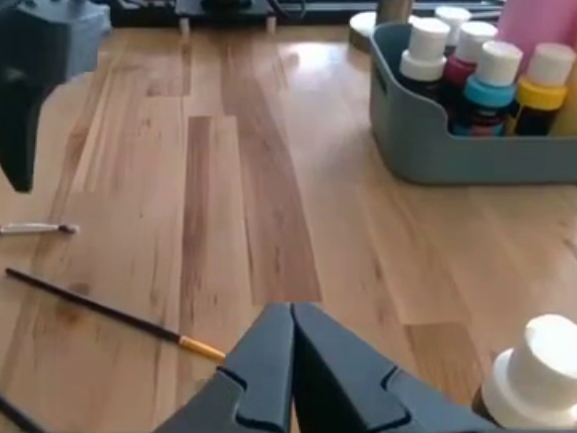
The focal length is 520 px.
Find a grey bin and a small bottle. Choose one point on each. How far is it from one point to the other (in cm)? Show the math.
Grey bin: at (432, 157), depth ≈ 38.0 cm
Small bottle: at (488, 93), depth ≈ 36.6 cm
Difference across the image ≈ 5.6 cm
Depth difference = 38.0 - 36.6 = 1.4 cm
Distance = √(difference across the image² + depth difference²) = √(5.6² + 1.4²) = 5.8 cm
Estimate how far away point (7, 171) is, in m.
0.336
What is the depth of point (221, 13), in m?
0.627
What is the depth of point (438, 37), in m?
0.386
